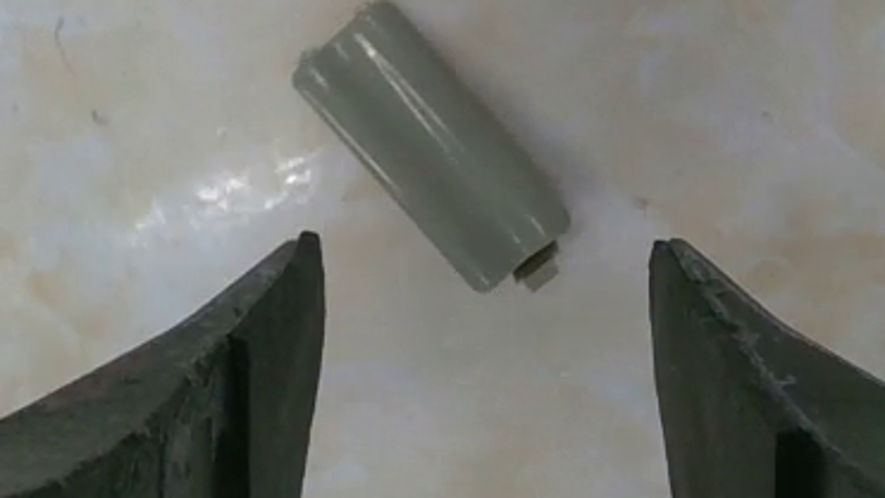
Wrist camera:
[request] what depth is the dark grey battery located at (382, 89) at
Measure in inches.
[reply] Approximately 7.5 inches
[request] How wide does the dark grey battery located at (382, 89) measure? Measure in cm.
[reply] Approximately 2.4 centimeters
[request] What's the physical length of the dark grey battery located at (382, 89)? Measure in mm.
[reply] Approximately 64 millimeters
